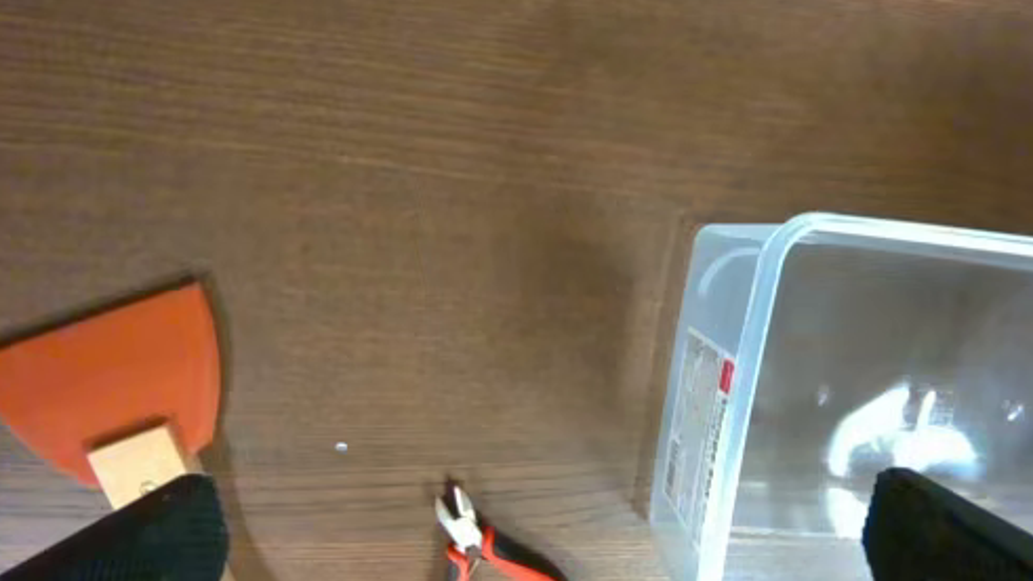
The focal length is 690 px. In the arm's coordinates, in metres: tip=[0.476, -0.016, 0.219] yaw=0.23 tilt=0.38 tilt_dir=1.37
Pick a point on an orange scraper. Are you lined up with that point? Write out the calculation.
Orange scraper: at (102, 390)
Spot straight below the gripper: (465, 284)
Offset right in the image: about -0.156 m
Offset up in the image: about -0.045 m
Image right, in the arm's axes = (cos(yaw), sin(yaw)) = (cos(0.23), sin(0.23)) = (0.974, 0.228)
Image up, in the arm's axes = (-sin(yaw), cos(yaw)) = (-0.228, 0.974)
Move = offset right * image right + offset up * image up = -0.156 * (0.974, 0.228) + (-0.045) * (-0.228, 0.974) = (-0.142, -0.079) m
New position = tip + move = (0.476, -0.016) + (-0.142, -0.079) = (0.334, -0.095) m
Distance to move = sqrt((-0.142)^2 + (-0.079)^2) = 0.162 m
Lined up (within 0.02 m)? 0.162 >= 0.02, so no
